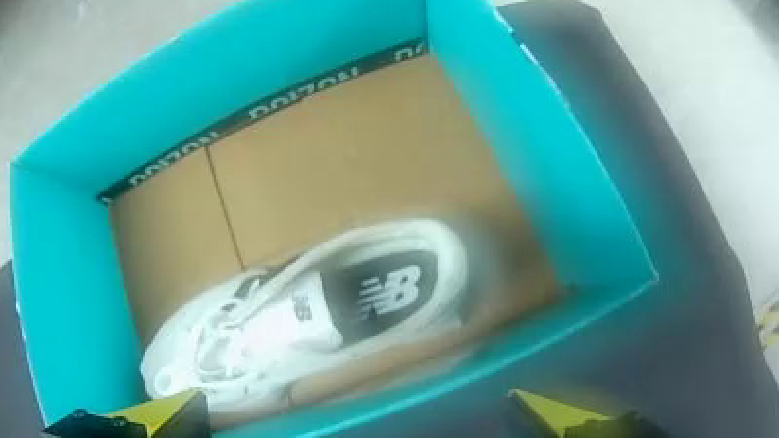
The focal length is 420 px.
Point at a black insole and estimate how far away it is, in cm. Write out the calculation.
Position in the image: (371, 295)
Endpoints: (374, 257), (392, 325)
Size in pixels = sqrt((392 - 374)**2 + (325 - 257)**2) = 70 px
Physical size ~ 4.8 cm
Distance from the camera = focal length * physical size / size in pixels = 420 * 4.8 / 70 = 28.8 cm
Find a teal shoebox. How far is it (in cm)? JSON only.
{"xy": [395, 0], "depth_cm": 30.0}
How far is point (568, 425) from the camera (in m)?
0.076
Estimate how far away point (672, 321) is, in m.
0.305
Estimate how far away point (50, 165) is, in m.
0.302
